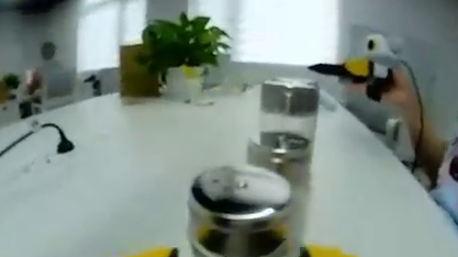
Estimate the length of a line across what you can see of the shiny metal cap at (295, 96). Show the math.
Physical span ≈ 5.1 cm
Endpoints: (261, 96), (319, 96)
Apparent span = 319 − 261 = 58 px
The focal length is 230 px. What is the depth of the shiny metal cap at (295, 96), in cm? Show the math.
Distance = focal length × physical span / apparent span = 230 × 5.1 / 58 = 20.2 cm
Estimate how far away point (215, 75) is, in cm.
131.7
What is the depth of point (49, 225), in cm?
15.8
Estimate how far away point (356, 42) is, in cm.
170.0
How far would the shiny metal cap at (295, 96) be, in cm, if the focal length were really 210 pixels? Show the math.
Distance = focal length × physical span / apparent span = 210 × 5.1 / 58 = 18.5 cm
